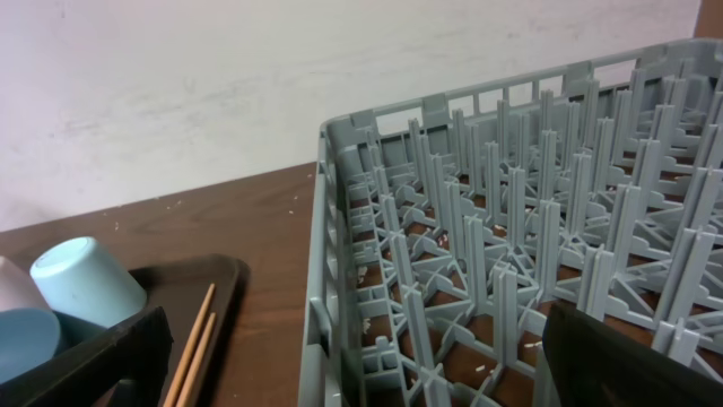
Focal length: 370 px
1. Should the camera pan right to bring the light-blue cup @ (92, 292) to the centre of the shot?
No
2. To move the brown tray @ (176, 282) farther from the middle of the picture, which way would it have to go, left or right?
Left
